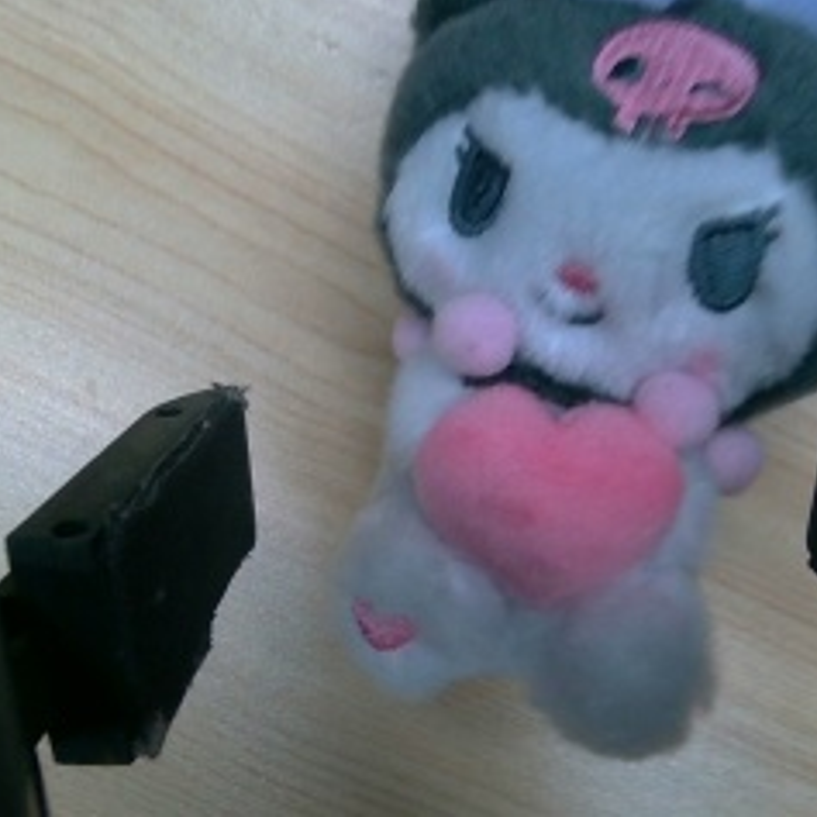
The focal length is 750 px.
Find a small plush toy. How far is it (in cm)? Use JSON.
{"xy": [670, 153], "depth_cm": 8.4}
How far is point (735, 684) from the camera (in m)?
0.14
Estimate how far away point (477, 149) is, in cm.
9.1
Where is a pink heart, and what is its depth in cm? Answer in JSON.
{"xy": [546, 491], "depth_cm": 8.3}
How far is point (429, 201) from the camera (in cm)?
9.5
